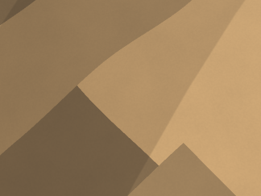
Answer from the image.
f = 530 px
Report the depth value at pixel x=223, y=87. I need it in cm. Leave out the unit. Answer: 22.1
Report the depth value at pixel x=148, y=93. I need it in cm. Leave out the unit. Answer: 22.1
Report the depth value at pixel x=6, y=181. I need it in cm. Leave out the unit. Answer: 21.0
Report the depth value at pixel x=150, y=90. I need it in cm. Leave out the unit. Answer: 22.1
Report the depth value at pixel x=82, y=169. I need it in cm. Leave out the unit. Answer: 21.1
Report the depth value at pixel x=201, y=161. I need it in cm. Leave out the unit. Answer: 21.2
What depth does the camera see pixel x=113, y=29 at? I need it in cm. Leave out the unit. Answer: 23.0
